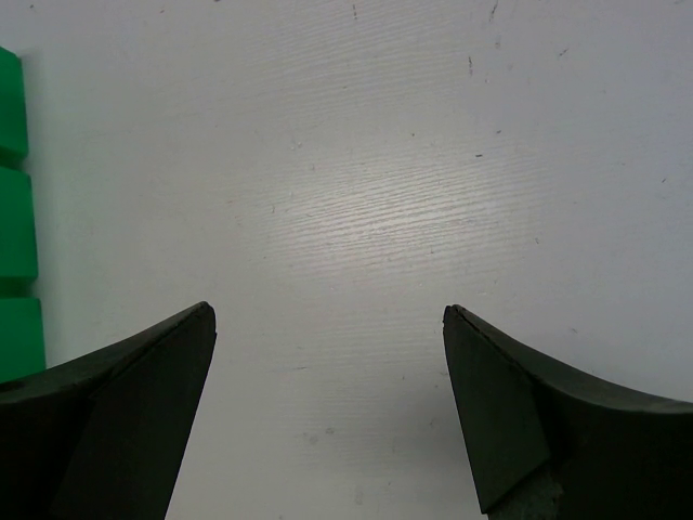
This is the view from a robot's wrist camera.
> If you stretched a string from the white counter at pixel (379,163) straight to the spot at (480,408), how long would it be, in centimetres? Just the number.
24.4
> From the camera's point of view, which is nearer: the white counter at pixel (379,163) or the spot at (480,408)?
spot at (480,408)
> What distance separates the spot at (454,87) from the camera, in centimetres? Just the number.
31.4
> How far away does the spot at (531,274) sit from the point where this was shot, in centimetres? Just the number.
29.5
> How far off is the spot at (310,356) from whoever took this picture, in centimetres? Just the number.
33.1
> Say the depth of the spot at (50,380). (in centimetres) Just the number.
8.0
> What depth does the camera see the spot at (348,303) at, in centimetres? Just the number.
32.6
